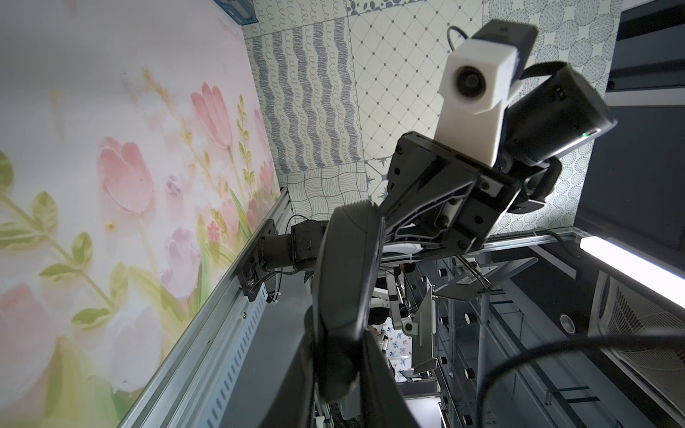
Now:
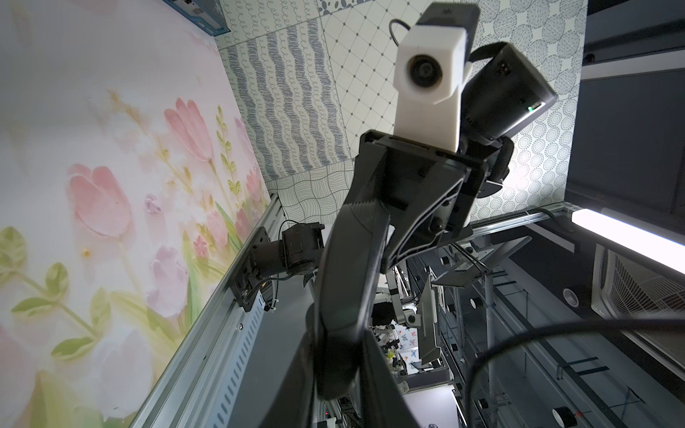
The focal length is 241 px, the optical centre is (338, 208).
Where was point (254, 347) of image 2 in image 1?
[255, 338]
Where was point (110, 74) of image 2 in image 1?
[145, 53]
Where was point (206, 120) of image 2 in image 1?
[228, 107]
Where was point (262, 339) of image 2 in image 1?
[262, 330]
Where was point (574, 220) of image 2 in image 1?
[582, 246]
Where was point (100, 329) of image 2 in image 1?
[117, 302]
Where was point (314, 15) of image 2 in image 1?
[342, 14]
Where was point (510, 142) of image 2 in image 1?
moved
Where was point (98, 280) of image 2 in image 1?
[119, 253]
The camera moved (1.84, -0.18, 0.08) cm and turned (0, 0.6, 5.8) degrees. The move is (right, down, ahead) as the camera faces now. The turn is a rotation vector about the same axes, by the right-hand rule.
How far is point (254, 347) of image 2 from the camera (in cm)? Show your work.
Match in image 1: (255, 338)
Lens distortion: small, but non-square pixels can throw off triangulation
Depth by eye ≈ 43.0 cm
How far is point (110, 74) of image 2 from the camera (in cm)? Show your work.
Match in image 1: (145, 53)
Lens distortion: small, but non-square pixels can throw off triangulation
Depth by eye ≈ 27.0 cm
